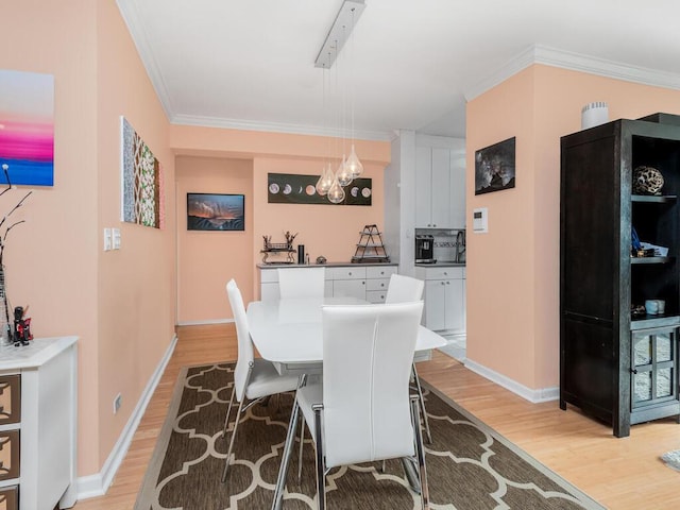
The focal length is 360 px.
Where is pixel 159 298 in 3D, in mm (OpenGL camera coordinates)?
(-1711, -409, -3463)

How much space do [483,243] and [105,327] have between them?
9.48ft

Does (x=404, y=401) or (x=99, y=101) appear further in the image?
(x=99, y=101)

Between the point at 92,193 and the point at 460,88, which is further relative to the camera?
the point at 460,88

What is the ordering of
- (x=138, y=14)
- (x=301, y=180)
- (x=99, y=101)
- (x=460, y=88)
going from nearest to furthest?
(x=99, y=101) → (x=138, y=14) → (x=460, y=88) → (x=301, y=180)

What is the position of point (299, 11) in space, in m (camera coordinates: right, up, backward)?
(-0.26, 1.54, -2.30)

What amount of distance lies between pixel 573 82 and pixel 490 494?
2940 mm

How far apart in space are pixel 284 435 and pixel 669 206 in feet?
10.1

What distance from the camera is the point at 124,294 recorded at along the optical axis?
220 cm

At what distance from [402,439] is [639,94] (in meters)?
3.52

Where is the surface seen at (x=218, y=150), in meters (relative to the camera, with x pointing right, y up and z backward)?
(-1.46, 1.25, -4.37)

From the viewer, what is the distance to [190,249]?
17.3ft

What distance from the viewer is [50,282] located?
1659 millimetres

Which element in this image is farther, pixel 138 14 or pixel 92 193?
pixel 138 14

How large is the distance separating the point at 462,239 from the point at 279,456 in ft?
13.5

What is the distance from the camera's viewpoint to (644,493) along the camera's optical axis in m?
1.73

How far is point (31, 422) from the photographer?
1.36 metres

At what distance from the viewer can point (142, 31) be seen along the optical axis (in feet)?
8.09

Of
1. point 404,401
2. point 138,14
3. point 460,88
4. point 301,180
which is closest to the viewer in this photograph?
point 404,401

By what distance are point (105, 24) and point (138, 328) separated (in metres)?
1.84

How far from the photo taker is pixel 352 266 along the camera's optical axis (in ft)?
15.4

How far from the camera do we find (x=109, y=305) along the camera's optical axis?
1.90 m

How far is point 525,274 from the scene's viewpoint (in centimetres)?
280
